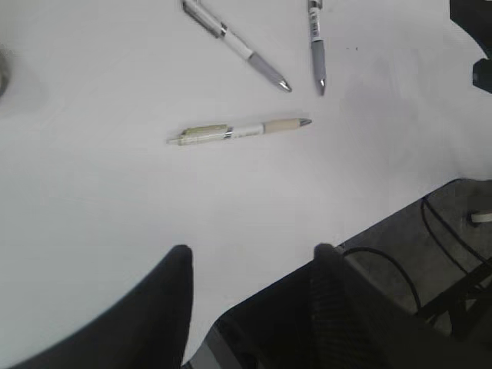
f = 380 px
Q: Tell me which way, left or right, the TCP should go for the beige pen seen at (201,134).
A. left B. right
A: A
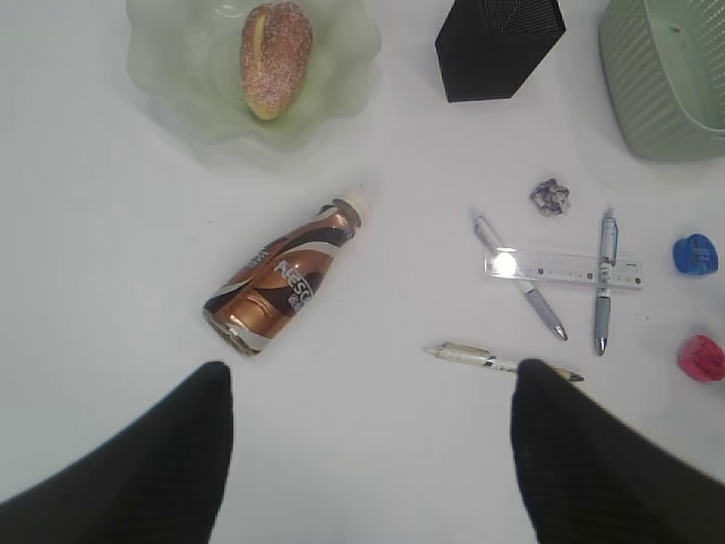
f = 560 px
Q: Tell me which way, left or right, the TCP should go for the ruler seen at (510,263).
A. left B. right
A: B
